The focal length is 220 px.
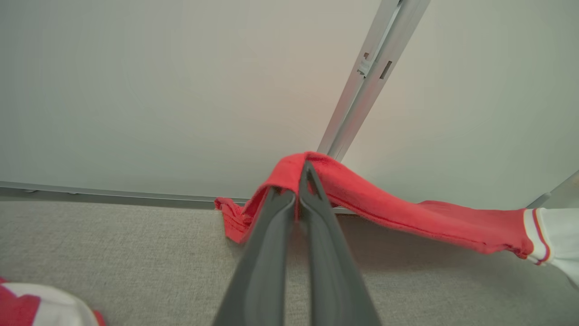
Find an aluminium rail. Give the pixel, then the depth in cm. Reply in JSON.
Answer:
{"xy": [362, 91], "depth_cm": 42.6}

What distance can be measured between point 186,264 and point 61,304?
79 millimetres

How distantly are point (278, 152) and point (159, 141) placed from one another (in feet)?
0.80

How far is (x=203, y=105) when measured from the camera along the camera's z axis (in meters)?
0.40

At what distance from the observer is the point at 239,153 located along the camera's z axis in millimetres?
478

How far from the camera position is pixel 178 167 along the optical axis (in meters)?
0.48

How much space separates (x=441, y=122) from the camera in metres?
0.49

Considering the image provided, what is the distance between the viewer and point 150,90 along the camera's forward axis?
37.6 cm

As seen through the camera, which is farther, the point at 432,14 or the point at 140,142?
the point at 140,142

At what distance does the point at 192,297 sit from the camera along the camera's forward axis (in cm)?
16.3

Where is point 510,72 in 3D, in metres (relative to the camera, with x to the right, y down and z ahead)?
(0.461, -0.170, 0.433)

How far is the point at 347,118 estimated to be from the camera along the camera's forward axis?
0.46 m

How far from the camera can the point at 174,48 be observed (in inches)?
13.41

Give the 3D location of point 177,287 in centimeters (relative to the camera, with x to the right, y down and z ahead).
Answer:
(-8.5, 10.3, 16.5)

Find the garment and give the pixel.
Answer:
(407, 218)

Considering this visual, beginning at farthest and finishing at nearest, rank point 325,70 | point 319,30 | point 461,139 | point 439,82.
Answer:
point 461,139 → point 439,82 → point 325,70 → point 319,30

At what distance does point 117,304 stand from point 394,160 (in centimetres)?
57.0

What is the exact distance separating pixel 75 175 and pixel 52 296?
0.47 m

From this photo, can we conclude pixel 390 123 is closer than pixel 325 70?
No
